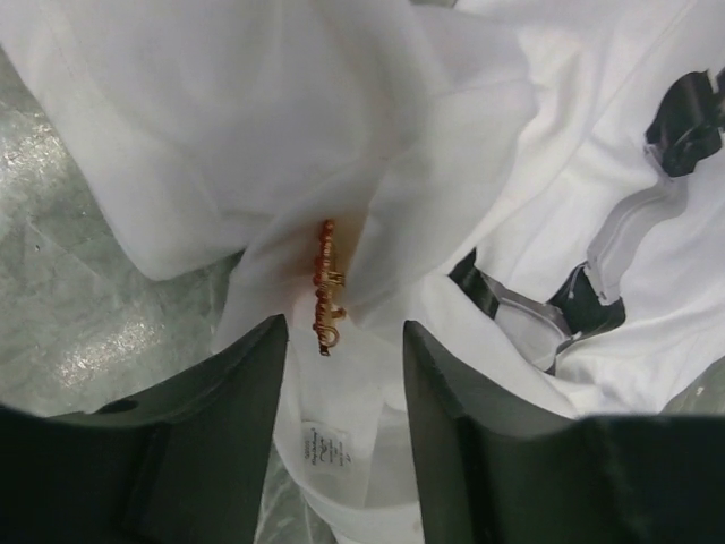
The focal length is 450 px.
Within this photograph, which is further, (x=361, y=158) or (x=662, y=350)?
(x=662, y=350)

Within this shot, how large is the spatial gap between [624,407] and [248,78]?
0.318m

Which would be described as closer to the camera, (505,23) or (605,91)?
(505,23)

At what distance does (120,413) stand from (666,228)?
0.309 metres

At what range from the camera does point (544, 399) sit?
0.840ft

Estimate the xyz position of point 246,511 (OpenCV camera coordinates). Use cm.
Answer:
(-2.7, 5.6, 10.4)

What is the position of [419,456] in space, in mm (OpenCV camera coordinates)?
(14, 44, 107)

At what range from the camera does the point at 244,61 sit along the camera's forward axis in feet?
0.504

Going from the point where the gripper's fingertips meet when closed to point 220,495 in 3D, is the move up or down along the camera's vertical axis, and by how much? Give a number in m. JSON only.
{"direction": "down", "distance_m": 0.025}

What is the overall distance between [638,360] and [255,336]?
29.1 centimetres

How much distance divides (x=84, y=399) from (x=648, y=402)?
0.361 meters

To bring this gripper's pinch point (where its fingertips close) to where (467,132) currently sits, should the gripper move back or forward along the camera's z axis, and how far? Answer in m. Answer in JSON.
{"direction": "back", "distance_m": 0.029}

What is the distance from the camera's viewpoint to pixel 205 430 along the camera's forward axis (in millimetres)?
76

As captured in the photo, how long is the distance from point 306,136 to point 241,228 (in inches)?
1.65

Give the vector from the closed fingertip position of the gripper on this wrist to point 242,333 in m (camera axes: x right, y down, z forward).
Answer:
(-0.040, 0.005, 0.023)

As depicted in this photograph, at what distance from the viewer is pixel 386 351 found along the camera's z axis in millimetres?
192

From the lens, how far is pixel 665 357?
31.7cm

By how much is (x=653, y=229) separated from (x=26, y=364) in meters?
0.324

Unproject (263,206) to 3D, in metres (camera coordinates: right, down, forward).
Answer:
(-0.037, -0.026, 0.167)

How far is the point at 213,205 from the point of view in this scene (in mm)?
162

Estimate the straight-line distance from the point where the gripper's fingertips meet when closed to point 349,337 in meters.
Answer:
0.036

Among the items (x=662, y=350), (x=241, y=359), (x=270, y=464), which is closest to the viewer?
(x=241, y=359)

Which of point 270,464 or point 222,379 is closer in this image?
point 222,379

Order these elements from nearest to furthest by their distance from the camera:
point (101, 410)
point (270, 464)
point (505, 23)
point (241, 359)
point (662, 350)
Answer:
point (101, 410) → point (241, 359) → point (505, 23) → point (270, 464) → point (662, 350)

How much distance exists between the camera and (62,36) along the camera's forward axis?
0.133 m

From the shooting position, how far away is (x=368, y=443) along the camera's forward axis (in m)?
0.230

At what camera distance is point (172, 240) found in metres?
0.160
